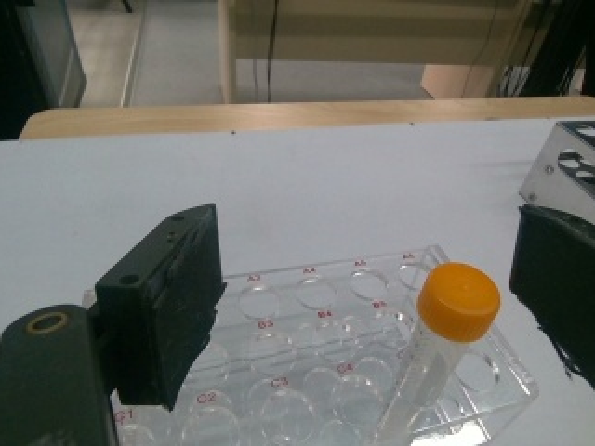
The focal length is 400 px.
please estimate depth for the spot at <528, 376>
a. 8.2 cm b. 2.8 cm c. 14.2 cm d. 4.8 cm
c.
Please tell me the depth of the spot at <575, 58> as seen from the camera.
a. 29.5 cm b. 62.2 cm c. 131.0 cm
c.
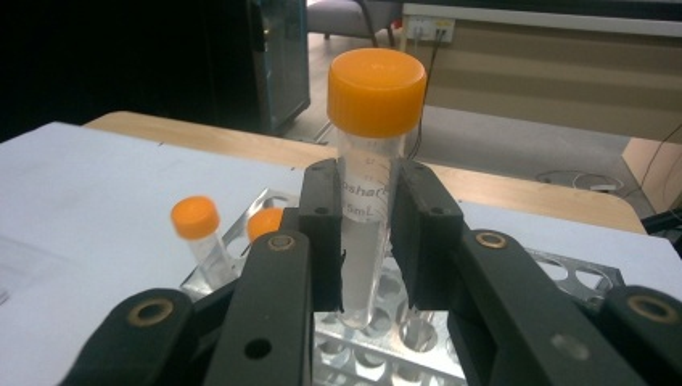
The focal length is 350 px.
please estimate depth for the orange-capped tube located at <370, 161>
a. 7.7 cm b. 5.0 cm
a.
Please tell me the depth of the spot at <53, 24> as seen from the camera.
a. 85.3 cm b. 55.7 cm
a.
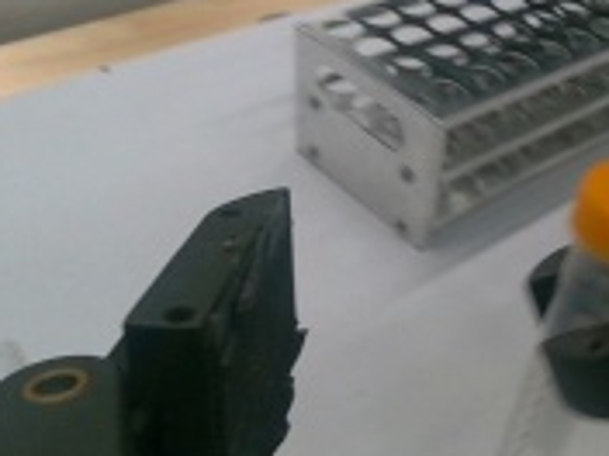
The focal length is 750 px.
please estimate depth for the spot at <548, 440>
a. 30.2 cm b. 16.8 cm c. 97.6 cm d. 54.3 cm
b.
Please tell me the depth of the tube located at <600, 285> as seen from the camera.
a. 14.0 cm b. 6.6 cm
a.
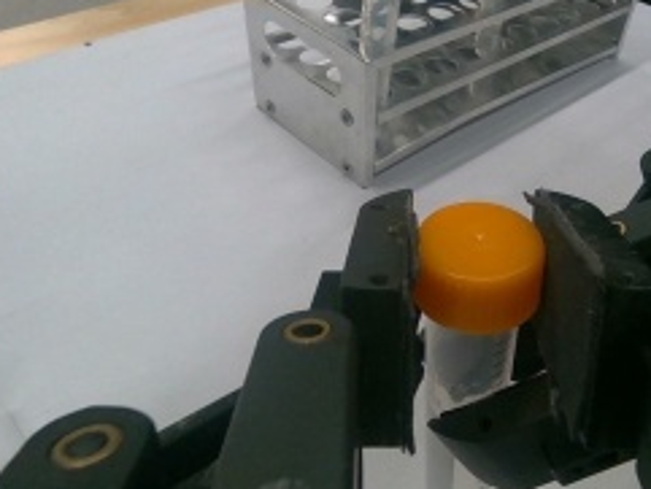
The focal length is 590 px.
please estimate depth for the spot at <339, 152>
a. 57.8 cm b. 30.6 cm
b.
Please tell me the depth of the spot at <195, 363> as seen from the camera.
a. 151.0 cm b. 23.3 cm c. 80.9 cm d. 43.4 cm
b.
